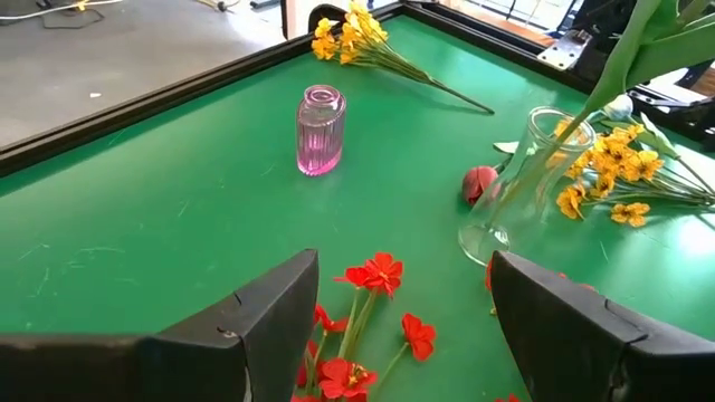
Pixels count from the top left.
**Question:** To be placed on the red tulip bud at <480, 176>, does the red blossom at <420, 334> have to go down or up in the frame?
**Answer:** up

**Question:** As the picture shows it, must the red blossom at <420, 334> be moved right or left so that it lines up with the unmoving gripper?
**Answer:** left

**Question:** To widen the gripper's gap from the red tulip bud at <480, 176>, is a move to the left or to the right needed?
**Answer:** left

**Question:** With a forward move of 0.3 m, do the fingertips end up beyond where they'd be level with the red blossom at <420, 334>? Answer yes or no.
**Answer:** yes

